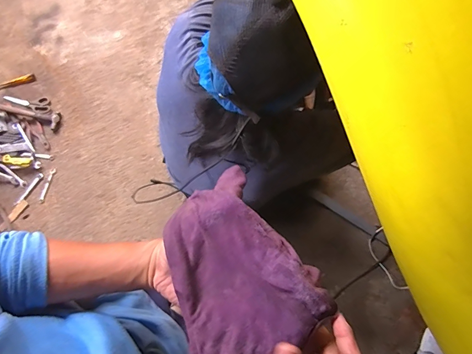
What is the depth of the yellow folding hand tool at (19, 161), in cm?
139.1
